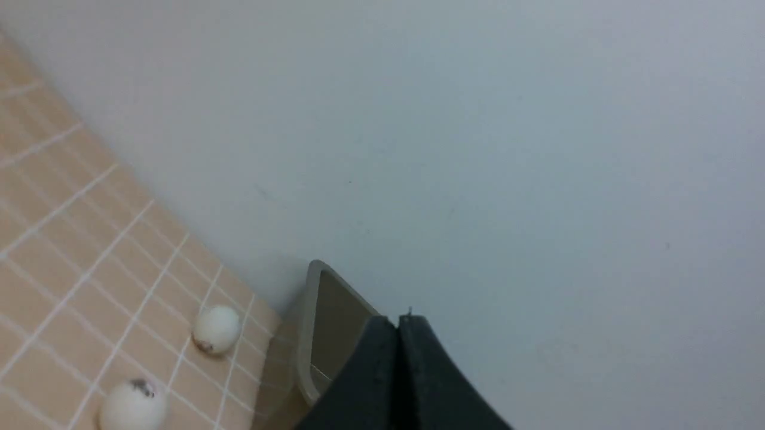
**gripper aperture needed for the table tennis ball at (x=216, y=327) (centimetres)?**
3.8 centimeters

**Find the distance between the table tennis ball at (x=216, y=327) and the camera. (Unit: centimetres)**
46.1 centimeters

